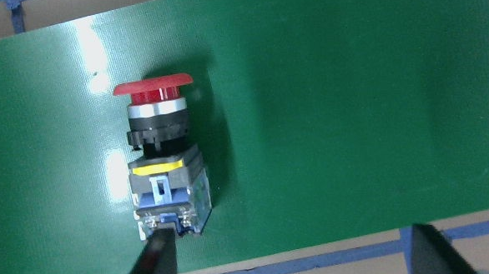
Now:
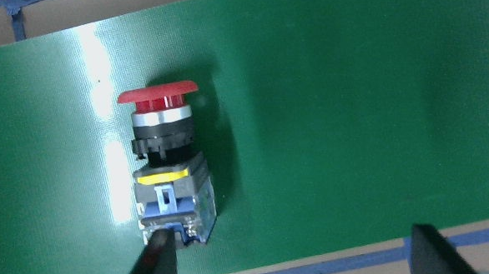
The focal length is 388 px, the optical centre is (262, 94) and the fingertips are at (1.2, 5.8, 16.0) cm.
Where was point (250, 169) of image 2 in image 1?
[245, 162]
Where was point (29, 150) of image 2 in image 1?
[26, 143]
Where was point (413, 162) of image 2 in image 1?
[407, 155]
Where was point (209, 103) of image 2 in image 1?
[205, 96]
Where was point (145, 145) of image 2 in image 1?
[140, 136]
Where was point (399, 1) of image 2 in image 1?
out of view
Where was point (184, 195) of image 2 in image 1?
[179, 186]
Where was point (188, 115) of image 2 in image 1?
[183, 107]
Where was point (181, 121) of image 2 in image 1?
[176, 113]
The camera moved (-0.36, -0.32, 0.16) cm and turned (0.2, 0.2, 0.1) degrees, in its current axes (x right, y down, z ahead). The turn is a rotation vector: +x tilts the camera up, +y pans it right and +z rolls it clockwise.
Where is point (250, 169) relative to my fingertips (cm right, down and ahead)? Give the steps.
Same point in image 1: (245, 162)
Lens distortion: small
With the camera's turn undone = (245, 162) rotated by (-0.2, -0.2, -0.1) degrees = (244, 163)
Shift in x = 244 - 250 = -6 px, too small to triangulate
Depth by eye ≈ 21.3 cm
Right of the camera = (x - centre x) * depth / focal length = (250 - 262) * 21.3 / 388 = -0.7 cm
Down from the camera = (y - centre y) * depth / focal length = (169 - 94) * 21.3 / 388 = 4.1 cm
From the fingertips = (right, down, depth) - fingertips = (-0.7, 4.1, 21.3) - (1.2, 5.8, 16.0) = (-1.9, -1.7, 5.3) cm
Between the fingers? no
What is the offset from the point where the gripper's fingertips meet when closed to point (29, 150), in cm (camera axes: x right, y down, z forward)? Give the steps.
Same point in image 1: (26, 143)
Lens distortion: small
With the camera's turn undone = (26, 143) rotated by (-0.2, -0.2, -0.1) degrees = (24, 145)
Shift in x = 24 - 29 = -5 px, too small to triangulate
Depth by eye ≈ 21.9 cm
Right of the camera = (x - centre x) * depth / focal length = (29 - 262) * 21.9 / 388 = -13.2 cm
Down from the camera = (y - centre y) * depth / focal length = (150 - 94) * 21.9 / 388 = 3.2 cm
From the fingertips = (right, down, depth) - fingertips = (-13.2, 3.2, 21.9) - (1.2, 5.8, 16.0) = (-14.4, -2.6, 5.9) cm
Between the fingers? no
